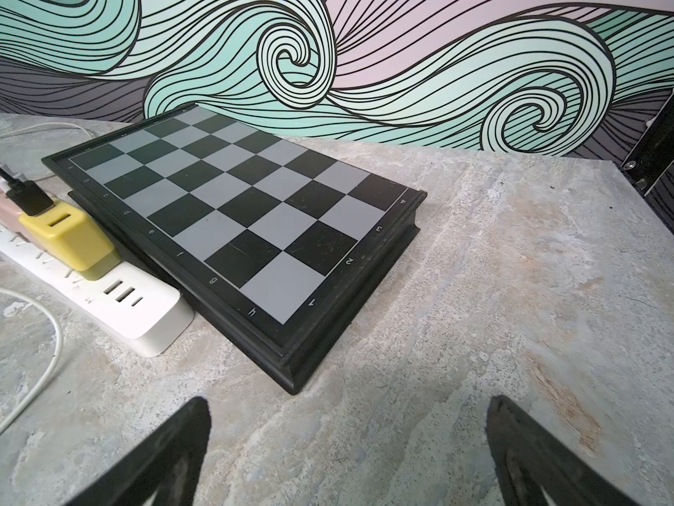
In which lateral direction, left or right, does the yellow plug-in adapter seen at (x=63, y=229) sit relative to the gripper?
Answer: left
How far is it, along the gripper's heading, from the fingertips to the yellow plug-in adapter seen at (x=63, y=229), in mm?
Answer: 109
